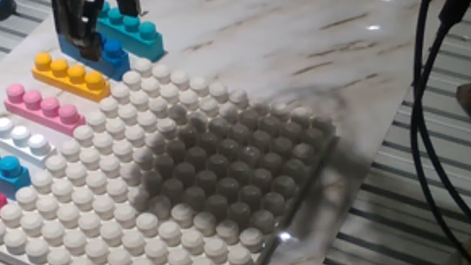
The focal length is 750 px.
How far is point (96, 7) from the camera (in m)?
0.77
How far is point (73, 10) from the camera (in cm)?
73.7
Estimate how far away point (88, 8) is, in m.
0.77
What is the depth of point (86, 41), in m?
0.79
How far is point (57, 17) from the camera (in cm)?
75.2
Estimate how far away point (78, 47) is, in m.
0.80
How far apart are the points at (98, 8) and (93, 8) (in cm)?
0.5
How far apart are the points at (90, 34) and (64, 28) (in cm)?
2.9
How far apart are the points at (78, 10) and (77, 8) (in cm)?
0.4
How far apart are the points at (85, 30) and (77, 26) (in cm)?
2.2
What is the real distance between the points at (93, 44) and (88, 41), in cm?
0.6
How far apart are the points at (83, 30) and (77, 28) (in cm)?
2.2
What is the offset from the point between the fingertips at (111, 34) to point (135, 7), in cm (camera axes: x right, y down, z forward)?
2.6, -3.4, 1.4
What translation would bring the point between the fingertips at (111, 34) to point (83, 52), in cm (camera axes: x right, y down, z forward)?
-2.4, 2.8, -4.0
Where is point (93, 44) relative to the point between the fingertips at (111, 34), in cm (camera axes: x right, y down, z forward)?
-1.3, 2.1, -4.9
